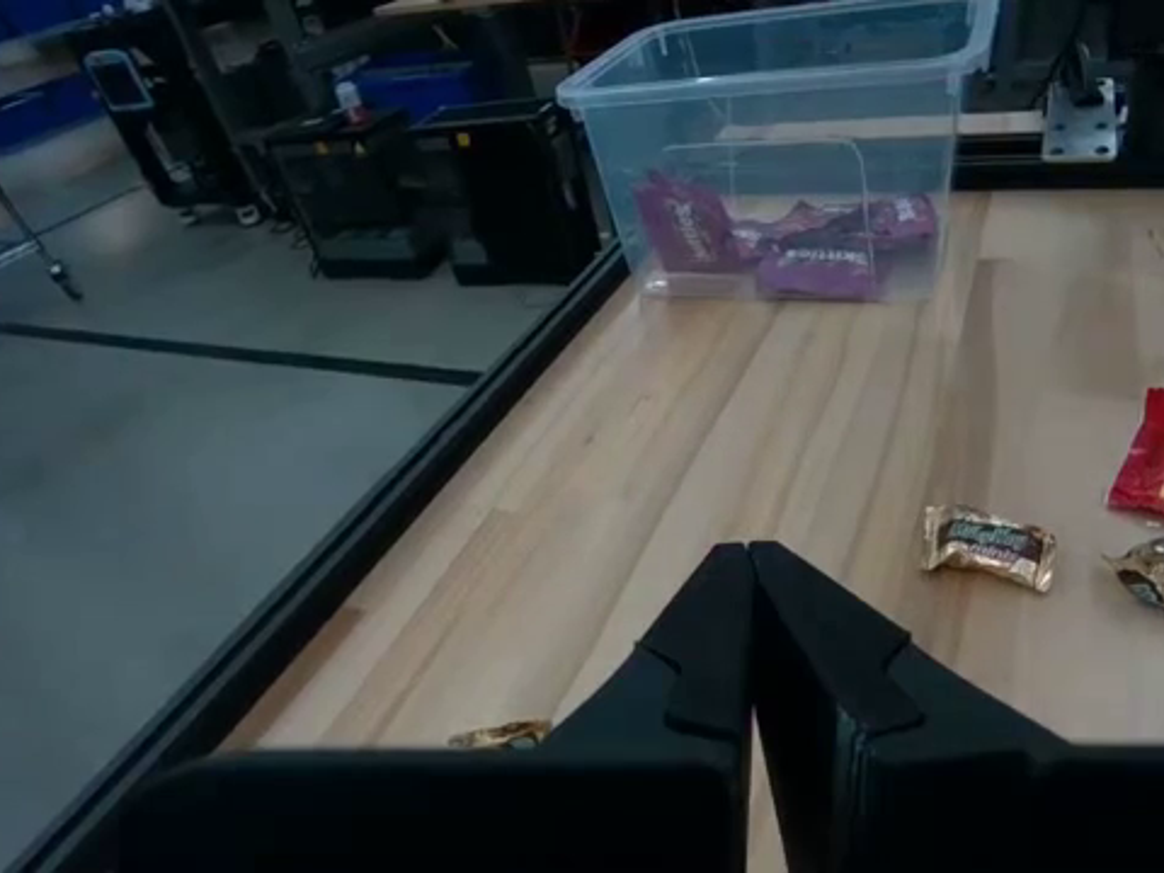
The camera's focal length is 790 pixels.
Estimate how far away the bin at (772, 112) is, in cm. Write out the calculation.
Real size ≈ 21.7 cm
Edge pixels: (595, 150), (951, 150)
Size in the image = 951 - 595 = 356 px
Distance from the camera = focal length * real size / size in the image = 790 * 21.7 / 356 = 48.2 cm
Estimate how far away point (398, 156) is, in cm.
270.2
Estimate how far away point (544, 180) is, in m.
2.419
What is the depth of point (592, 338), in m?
0.538
